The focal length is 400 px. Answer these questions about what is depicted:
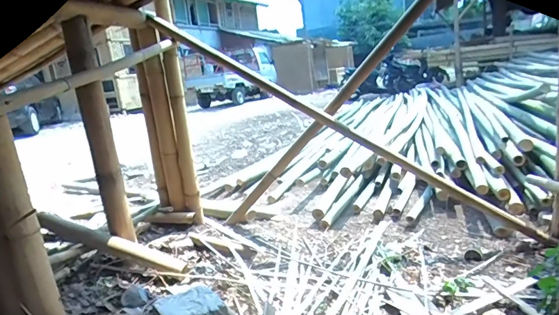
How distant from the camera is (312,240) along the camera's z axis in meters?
1.91

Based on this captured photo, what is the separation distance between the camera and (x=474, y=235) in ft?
5.86

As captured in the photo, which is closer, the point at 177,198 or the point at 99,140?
the point at 99,140

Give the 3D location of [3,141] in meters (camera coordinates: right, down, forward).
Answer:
(-0.744, -0.042, 1.072)

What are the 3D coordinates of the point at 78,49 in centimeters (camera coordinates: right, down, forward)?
(-76.1, -41.0, 150.6)

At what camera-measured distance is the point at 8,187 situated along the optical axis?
1.09 metres

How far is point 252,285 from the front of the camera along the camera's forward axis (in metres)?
1.51

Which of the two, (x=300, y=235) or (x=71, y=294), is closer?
(x=71, y=294)

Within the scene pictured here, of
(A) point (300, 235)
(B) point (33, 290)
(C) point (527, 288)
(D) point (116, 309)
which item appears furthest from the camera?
(A) point (300, 235)

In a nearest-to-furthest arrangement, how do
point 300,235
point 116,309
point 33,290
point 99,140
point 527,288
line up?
point 33,290, point 527,288, point 116,309, point 99,140, point 300,235

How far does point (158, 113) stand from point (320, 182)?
3.997 ft

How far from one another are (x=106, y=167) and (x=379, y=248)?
3.901 feet

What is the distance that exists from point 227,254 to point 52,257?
0.70 metres

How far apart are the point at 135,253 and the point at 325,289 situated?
77.6cm

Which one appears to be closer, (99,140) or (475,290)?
(475,290)

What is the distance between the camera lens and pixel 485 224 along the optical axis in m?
1.89

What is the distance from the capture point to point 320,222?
208.5cm

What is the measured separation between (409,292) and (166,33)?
1544mm

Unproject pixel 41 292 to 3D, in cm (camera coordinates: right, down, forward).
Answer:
(-70.2, 39.7, 117.1)

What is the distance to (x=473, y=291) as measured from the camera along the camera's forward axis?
1.35m

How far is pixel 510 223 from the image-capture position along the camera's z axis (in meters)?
1.66

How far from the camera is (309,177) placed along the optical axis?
9.067 feet

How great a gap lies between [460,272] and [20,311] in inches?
58.44
